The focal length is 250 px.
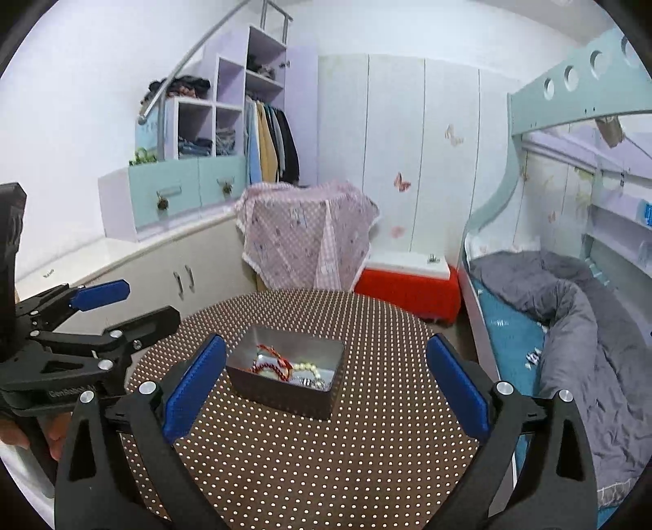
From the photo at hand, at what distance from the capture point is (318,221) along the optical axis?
1122mm

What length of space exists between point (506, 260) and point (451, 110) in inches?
40.65

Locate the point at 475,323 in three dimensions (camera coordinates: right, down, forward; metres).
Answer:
(0.743, 0.280, 1.057)

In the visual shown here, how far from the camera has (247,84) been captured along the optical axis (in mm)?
1256

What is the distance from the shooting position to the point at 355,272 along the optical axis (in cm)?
152.5

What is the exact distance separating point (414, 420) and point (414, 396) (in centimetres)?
4.4

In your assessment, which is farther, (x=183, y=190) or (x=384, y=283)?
(x=384, y=283)

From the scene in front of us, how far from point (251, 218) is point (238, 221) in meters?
0.06

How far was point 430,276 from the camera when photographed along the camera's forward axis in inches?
57.63

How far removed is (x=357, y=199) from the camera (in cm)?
143.5

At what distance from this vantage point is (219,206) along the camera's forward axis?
45.87 inches

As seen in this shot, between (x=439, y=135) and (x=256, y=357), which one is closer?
(x=256, y=357)

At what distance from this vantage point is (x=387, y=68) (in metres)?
1.30

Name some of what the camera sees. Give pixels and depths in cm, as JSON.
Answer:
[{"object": "teal bunk bed", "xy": [506, 335], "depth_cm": 80.3}]

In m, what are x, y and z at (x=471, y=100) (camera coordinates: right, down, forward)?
(0.984, -1.108, 1.205)

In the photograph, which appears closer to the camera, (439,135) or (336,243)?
(336,243)

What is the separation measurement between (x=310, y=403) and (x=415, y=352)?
0.22 meters

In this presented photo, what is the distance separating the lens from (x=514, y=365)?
25.54 inches
